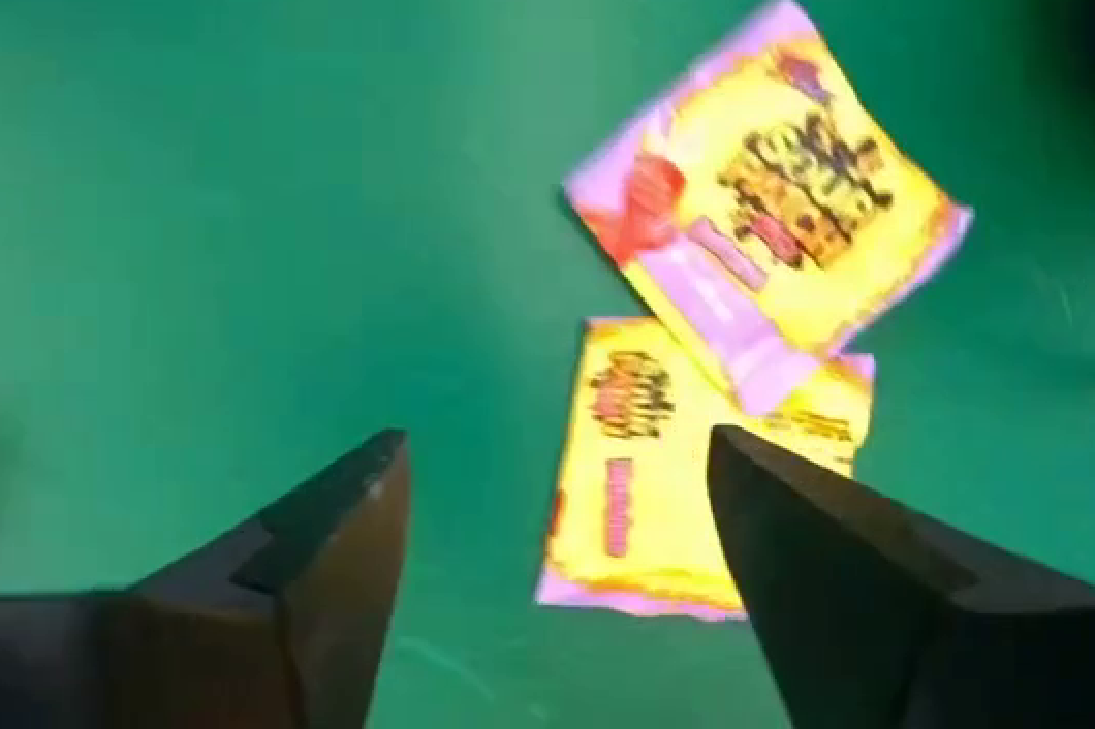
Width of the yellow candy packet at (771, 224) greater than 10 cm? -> No.
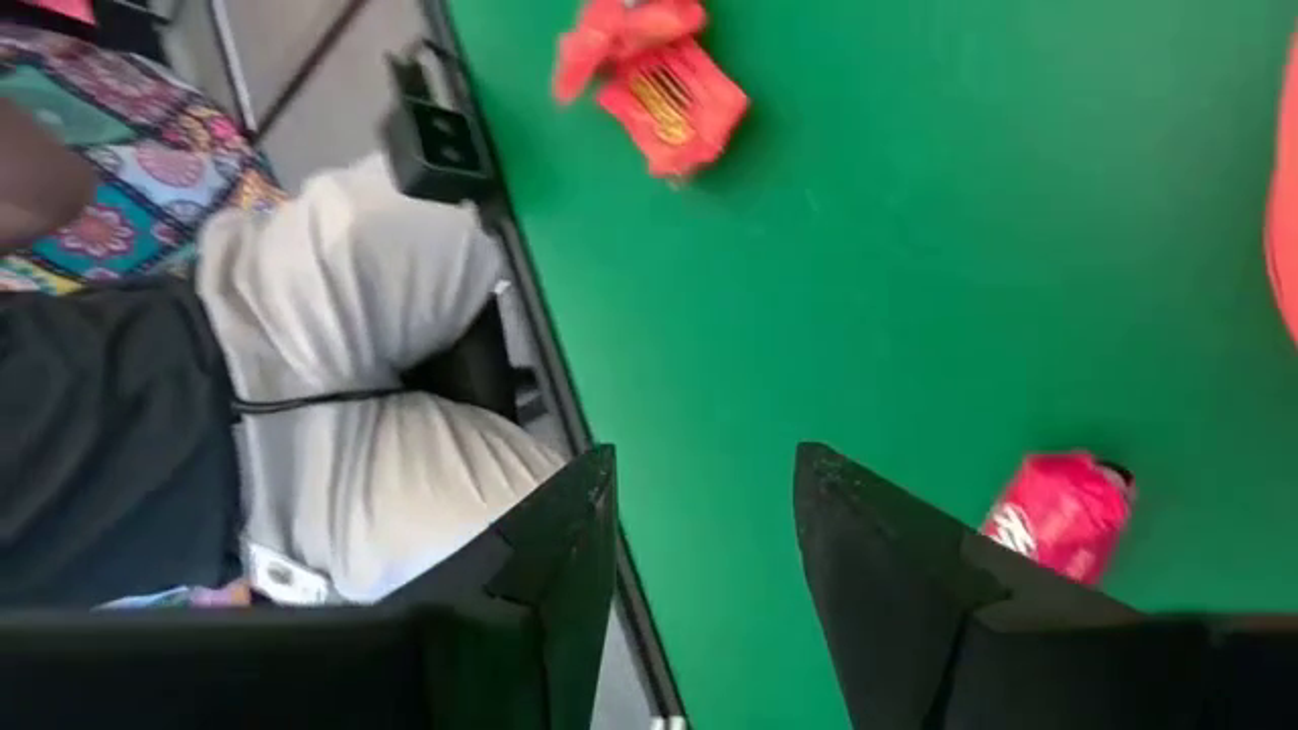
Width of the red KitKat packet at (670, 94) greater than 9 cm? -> No.
